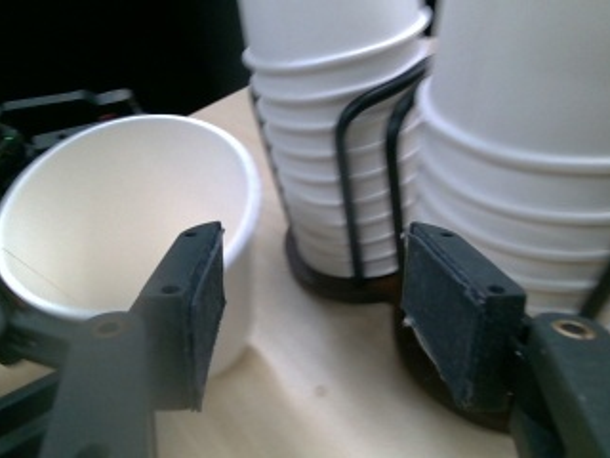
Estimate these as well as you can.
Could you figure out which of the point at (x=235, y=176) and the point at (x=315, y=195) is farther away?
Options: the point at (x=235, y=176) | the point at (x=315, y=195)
the point at (x=315, y=195)
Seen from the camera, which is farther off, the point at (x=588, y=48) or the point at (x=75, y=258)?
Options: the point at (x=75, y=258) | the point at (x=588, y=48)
the point at (x=75, y=258)
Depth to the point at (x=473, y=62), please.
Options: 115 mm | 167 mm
115 mm
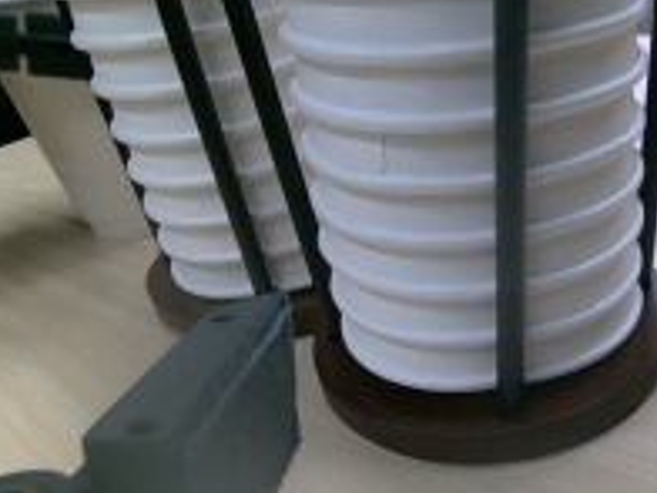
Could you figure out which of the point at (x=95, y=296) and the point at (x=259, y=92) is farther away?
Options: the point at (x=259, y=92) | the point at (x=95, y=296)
the point at (x=95, y=296)
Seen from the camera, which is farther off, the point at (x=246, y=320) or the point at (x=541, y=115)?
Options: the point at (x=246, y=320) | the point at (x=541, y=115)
the point at (x=541, y=115)
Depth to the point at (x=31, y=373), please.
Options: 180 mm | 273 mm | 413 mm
273 mm
